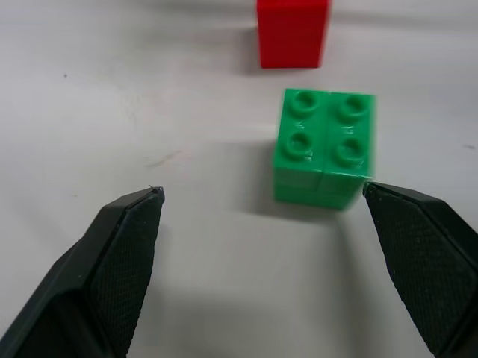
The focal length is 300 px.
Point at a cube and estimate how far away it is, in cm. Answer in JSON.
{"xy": [325, 145], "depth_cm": 10.2}
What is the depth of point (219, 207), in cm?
13.0
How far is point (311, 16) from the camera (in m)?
0.123
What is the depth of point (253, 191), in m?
0.131
